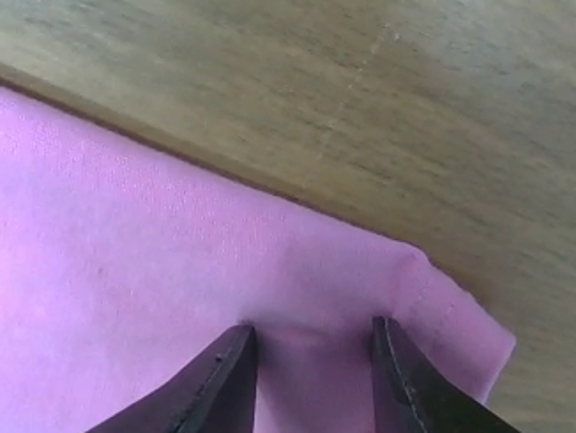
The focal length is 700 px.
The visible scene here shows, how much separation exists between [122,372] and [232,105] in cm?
6.6

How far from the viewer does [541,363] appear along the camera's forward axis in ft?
0.498

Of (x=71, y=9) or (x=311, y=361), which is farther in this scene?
(x=311, y=361)

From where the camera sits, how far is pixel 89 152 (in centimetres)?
13.9

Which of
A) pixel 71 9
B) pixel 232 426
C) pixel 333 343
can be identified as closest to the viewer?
pixel 232 426

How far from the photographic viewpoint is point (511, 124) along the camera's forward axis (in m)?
0.134

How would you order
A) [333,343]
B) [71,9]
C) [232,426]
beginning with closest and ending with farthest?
[232,426]
[71,9]
[333,343]

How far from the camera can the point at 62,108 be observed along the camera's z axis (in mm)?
138

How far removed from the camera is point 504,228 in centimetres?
14.1

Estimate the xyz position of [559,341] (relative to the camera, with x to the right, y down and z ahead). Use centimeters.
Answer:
(6.0, 2.8, 15.0)

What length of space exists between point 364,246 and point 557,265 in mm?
41

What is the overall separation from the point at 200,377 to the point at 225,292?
0.134ft

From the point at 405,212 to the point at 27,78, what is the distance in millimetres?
77

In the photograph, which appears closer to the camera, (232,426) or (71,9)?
(232,426)

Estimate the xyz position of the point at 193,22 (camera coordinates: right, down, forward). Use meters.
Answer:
(-0.017, -0.035, 0.131)

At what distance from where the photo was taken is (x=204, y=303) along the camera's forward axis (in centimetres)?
15.0

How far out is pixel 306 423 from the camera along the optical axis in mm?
159

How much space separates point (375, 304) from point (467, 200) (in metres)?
0.029

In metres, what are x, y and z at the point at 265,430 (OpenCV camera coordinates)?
(-0.005, 0.050, 0.161)

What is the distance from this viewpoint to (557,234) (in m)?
0.141

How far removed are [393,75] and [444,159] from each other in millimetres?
20

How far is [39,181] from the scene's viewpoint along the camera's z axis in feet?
0.464
